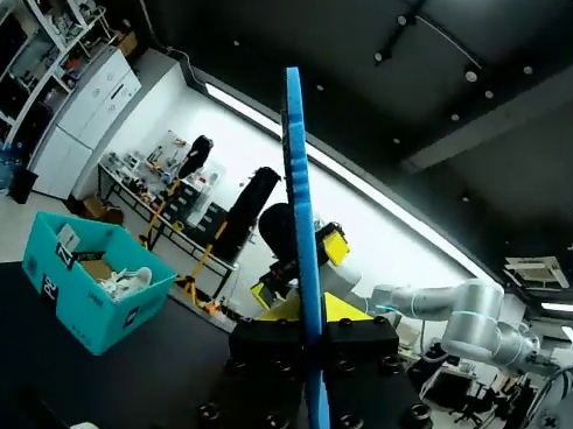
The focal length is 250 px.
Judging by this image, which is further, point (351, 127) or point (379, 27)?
point (351, 127)

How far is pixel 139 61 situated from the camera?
270.2 cm

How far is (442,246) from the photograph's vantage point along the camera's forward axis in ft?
10.74

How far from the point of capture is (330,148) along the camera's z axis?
121.97 inches

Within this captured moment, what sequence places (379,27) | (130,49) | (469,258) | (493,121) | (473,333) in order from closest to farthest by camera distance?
(473,333), (493,121), (379,27), (130,49), (469,258)

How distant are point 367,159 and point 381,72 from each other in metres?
1.27

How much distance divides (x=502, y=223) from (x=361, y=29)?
3.67 metres

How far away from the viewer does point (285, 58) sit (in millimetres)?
2854

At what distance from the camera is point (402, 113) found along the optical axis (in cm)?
258.0

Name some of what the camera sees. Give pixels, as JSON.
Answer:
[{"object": "insole", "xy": [300, 254]}]

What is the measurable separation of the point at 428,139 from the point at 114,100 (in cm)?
388.0

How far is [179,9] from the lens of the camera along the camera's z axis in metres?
2.25

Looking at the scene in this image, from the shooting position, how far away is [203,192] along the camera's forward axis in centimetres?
318.4

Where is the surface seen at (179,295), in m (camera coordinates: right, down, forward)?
(-0.466, 0.348, 0.949)

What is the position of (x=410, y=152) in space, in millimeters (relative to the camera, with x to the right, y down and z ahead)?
(1591, -804, 2832)

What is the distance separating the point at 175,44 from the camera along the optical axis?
2782 mm

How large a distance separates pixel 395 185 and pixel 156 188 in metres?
3.36

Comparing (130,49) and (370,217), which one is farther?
(370,217)
